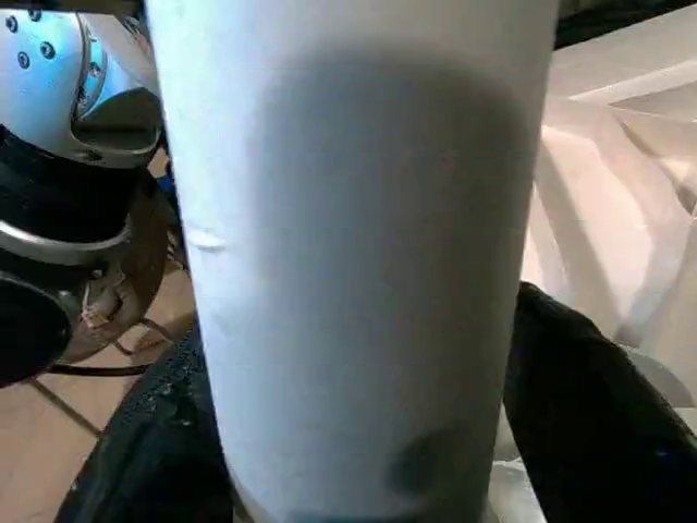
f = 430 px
Input: distance from camera to the spot at (328,333)? Roughly is fine. Use a full sentence.
Output: The spot at (328,333) appears at a camera distance of 5 centimeters.
Input: In this picture, how far from the camera is the leg at pixel (349,274)? Roughly is fine. Use a full sentence.
Output: In this image, the depth of the leg at pixel (349,274) is roughly 5 centimeters.
Input: Need depth of the spot at (117,505) from the camera. Roughly is fine. Use a full sentence.
Output: The distance from the camera to the spot at (117,505) comes out to 5 centimeters.
